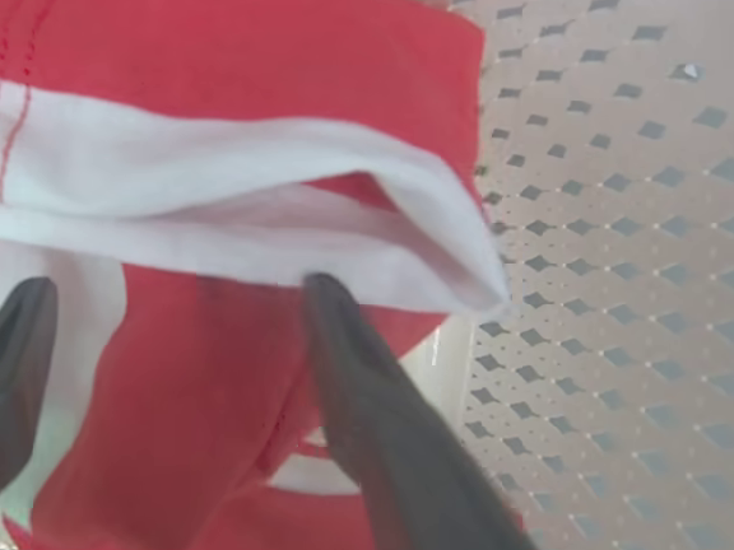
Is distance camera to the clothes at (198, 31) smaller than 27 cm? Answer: Yes.
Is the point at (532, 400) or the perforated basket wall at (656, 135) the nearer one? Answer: The perforated basket wall at (656, 135).
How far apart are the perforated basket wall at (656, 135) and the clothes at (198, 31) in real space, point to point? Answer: Roughly 12.4 cm.
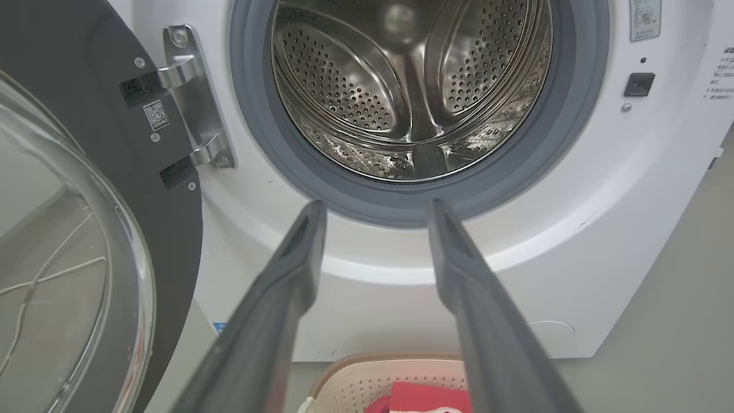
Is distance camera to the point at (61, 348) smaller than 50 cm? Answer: Yes.
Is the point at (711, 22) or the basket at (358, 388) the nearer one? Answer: The point at (711, 22).
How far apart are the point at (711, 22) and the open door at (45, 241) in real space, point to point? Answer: Roughly 52.1 cm.
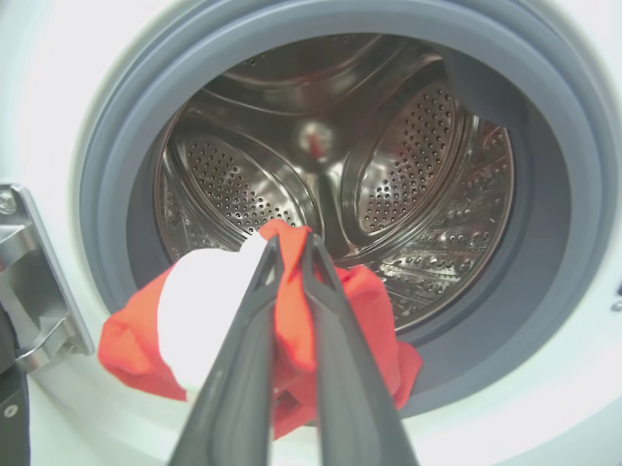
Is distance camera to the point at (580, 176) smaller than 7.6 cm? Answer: No.
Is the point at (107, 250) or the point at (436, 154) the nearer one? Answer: The point at (107, 250).
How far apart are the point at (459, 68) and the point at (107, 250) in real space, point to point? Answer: Roughly 24.3 cm.
